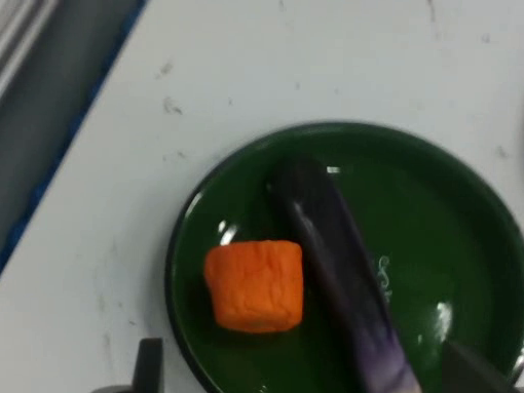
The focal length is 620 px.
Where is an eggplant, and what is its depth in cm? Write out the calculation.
Pixel: (345, 287)
Edges: (334, 316), (382, 294)
Span in the image = √((382 - 334)² + (316 - 294)²) = 53 px
True span ≈ 3.1 cm
Depth = focal length × true span / span in the image = 620 × 3.1 / 53 = 36.3 cm
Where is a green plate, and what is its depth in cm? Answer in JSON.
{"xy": [448, 206], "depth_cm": 41.6}
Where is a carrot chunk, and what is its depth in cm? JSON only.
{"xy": [255, 285], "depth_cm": 37.4}
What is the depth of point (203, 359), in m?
0.389
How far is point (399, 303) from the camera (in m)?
0.400
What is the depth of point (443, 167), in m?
0.417
